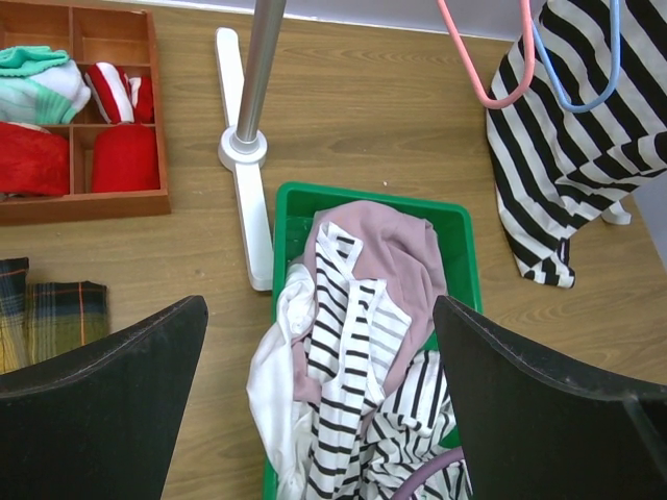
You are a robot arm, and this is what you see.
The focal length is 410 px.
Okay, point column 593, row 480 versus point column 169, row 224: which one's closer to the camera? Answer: Comparing point column 593, row 480 with point column 169, row 224, the nearer to the camera is point column 593, row 480.
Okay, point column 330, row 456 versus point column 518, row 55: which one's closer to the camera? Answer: Comparing point column 330, row 456 with point column 518, row 55, the nearer to the camera is point column 330, row 456.
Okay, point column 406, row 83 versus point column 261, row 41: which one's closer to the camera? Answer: Comparing point column 406, row 83 with point column 261, row 41, the nearer to the camera is point column 261, row 41.
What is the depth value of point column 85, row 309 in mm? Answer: Point column 85, row 309 sits 395 millimetres from the camera.
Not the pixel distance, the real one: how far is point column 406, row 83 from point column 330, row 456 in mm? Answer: The distance from point column 406, row 83 to point column 330, row 456 is 556 millimetres.
